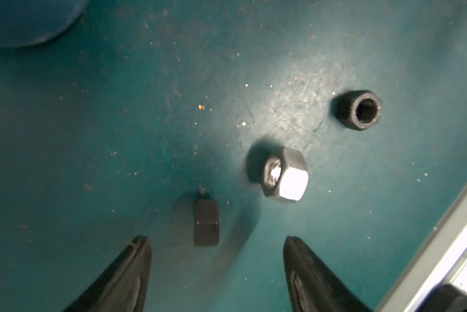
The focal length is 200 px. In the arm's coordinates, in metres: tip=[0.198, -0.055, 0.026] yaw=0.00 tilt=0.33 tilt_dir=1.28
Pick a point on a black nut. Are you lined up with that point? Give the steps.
Black nut: pixel (206, 223)
Where the gripper would land: (217, 245)
Offset right in the image ≈ -0.005 m
Offset up in the image ≈ 0.011 m
Image right, in the arm's axes = (cos(yaw), sin(yaw)) = (cos(0.00), sin(0.00)) = (1.000, 0.000)
Image up, in the arm's axes = (-sin(yaw), cos(yaw)) = (0.000, 1.000)
Move = offset right × image right + offset up × image up = -0.005 × (1.000, 0.000) + 0.011 × (0.000, 1.000) = (-0.005, 0.011) m
Goal = tip + move = (0.198, -0.055) + (-0.005, 0.011) = (0.193, -0.044) m
Length of the move = √((-0.005)² + 0.011²) = 0.012 m
Lined up (within 0.02 m)? 0.012 < 0.02, so yes
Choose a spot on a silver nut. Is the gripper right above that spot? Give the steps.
Silver nut: pixel (284, 175)
Where the gripper would land: (217, 245)
Offset right in the image ≈ 0.030 m
Offset up in the image ≈ 0.034 m
Image right, in the arm's axes = (cos(yaw), sin(yaw)) = (cos(0.00), sin(0.00)) = (1.000, 0.000)
Image up, in the arm's axes = (-sin(yaw), cos(yaw)) = (0.000, 1.000)
Move = offset right × image right + offset up × image up = 0.030 × (1.000, 0.000) + 0.034 × (0.000, 1.000) = (0.030, 0.034) m
Goal = tip + move = (0.198, -0.055) + (0.030, 0.034) = (0.228, -0.021) m
Length of the move = √(0.030² + 0.034²) = 0.045 m
Lined up (within 0.02 m)? 0.045 ≥ 0.02, so no
